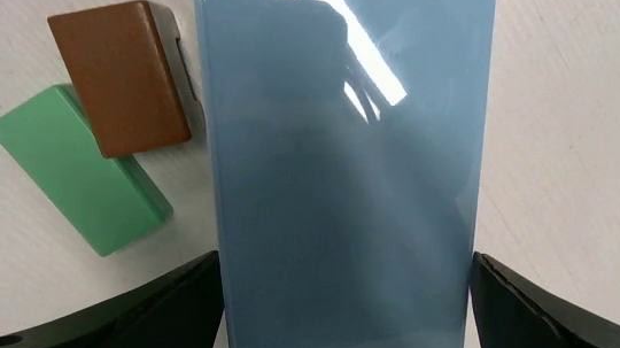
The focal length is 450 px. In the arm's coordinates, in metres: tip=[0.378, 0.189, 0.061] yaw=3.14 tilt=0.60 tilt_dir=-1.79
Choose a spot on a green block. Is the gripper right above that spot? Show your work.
Green block: at (108, 198)
Where the gripper would land: (348, 263)
Offset right in the image ≈ -0.085 m
Offset up in the image ≈ 0.017 m
Image right, in the arm's axes = (cos(yaw), sin(yaw)) = (cos(3.14), sin(3.14)) = (-1.000, 0.002)
Image up, in the arm's axes = (-sin(yaw), cos(yaw)) = (-0.002, -1.000)
Move = offset right * image right + offset up * image up = -0.085 * (-1.000, 0.002) + 0.017 * (-0.002, -1.000) = (0.085, -0.017) m
Target = tip + move = (0.378, 0.189) + (0.085, -0.017) = (0.463, 0.172) m
Length of the move = sqrt(0.085^2 + (-0.017)^2) = 0.087 m
Lined up (within 0.02 m)? 0.087 >= 0.02, so no
